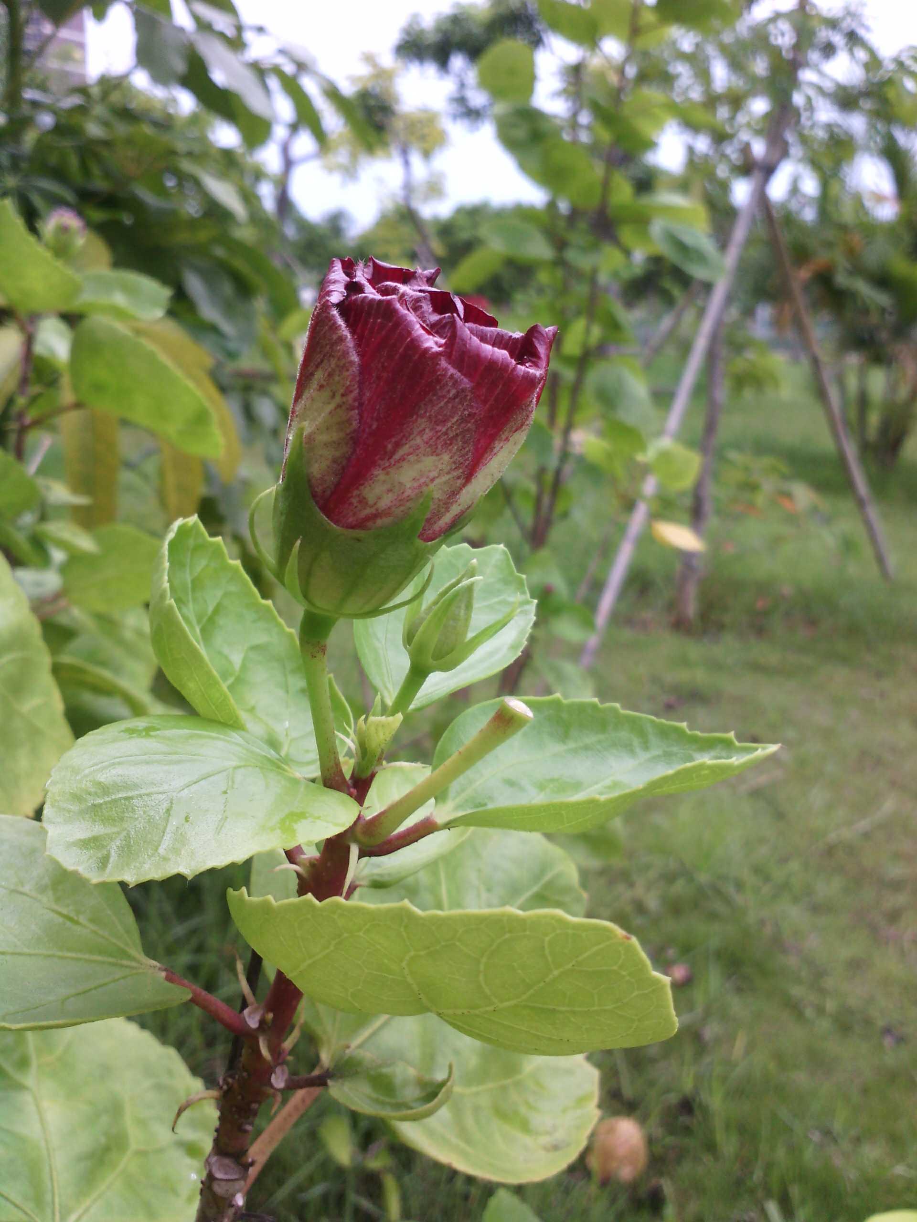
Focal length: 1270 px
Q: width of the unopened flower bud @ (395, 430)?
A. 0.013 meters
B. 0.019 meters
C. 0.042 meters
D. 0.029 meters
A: C
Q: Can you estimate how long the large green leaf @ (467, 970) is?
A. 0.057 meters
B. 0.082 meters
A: B
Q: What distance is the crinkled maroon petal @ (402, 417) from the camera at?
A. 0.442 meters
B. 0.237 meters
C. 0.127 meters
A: B
